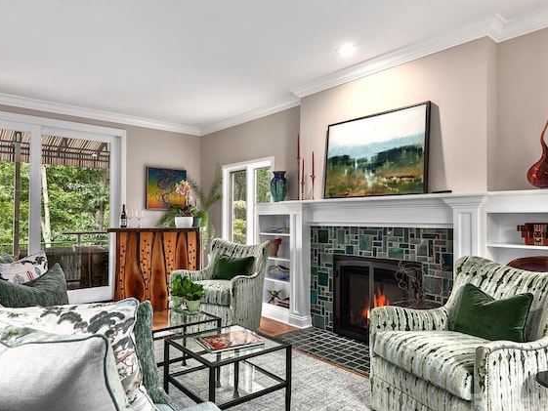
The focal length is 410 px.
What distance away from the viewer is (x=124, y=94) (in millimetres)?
4539

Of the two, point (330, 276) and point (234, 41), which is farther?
point (330, 276)

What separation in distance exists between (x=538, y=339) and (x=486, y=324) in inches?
9.2

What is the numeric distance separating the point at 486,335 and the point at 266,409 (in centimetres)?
129

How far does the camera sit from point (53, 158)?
499 centimetres

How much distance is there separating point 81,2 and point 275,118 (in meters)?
2.69

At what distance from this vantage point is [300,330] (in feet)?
13.3

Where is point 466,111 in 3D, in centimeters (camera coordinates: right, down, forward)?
(143, -70, 311)

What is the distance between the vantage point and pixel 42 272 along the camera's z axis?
2.37 meters

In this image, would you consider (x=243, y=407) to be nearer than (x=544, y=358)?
No

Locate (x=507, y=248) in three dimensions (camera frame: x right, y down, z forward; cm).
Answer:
(166, 31, 296)

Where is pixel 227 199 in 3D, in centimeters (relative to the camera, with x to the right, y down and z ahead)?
(-67, -8, 576)

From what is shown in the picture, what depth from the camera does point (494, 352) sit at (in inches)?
68.4

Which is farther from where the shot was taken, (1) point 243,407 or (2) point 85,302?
(2) point 85,302

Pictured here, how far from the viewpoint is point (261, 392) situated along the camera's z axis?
201 centimetres

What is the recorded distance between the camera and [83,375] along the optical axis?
839mm

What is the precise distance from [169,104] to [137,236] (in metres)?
1.69

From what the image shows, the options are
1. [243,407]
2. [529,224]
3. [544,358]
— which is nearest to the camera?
[544,358]

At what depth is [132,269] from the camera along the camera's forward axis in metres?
5.03

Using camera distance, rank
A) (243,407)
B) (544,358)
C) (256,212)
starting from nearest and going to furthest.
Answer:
(544,358), (243,407), (256,212)

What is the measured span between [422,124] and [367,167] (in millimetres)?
584

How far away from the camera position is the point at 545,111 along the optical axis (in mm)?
2899

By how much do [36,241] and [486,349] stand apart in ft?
15.8
